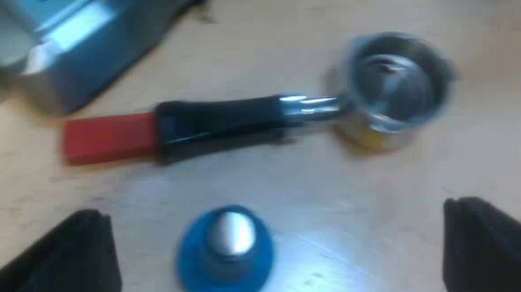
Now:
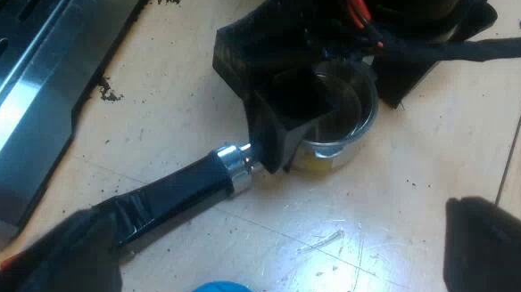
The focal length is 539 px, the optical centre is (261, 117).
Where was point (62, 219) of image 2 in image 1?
[125, 107]
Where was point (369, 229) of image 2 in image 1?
[393, 217]
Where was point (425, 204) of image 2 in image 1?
hidden
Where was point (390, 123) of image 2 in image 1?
[449, 131]
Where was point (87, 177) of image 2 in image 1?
[159, 80]
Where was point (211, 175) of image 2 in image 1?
[266, 114]
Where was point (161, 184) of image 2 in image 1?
[221, 105]
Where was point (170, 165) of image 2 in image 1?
[234, 96]
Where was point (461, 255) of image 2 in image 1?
on the gripper
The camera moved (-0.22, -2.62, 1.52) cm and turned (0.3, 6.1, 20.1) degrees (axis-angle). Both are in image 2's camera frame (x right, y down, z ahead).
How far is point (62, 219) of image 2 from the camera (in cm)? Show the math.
In image 1: (125, 107)
Lens distortion: small
Without the rotation = (125, 107) rotated by (-0.3, -6.1, -20.1) degrees = (69, 169)
Shift in y = 169 - 219 = -50 px
Pixels from centre = 169 - 117 = 52 px
Depth = (focal length · move down - pixels from centre · move ahead) / shift = (539 · (-2.62) - 52 · 1.52) / (-50) = (-1412.18 - 79.04) / (-50) = -1491.22 / (-50) = 29.8 cm
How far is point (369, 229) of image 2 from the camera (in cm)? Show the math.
In image 1: (393, 217)
Lens distortion: small
Without the rotation = (393, 217) rotated by (-0.3, -6.1, -20.1) degrees = (361, 177)
Shift in y = 177 - 229 = -52 px
Pixels from centre = 177 - 117 = 60 px
Depth = (focal length · move down - pixels from centre · move ahead) / shift = (539 · (-2.62) - 60 · 1.52) / (-52) = (-1412.18 - 91.2) / (-52) = -1503.38 / (-52) = 28.9 cm
